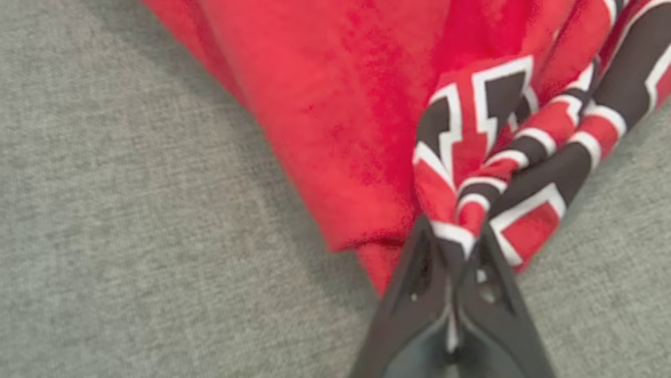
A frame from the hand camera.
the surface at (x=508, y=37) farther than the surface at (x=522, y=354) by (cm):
3.2
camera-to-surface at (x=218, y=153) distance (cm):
12.1
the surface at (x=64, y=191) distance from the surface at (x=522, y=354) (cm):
9.1
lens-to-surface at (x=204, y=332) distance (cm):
10.2
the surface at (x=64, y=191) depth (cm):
11.5
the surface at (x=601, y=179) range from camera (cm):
12.1
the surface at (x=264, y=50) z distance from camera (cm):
10.1
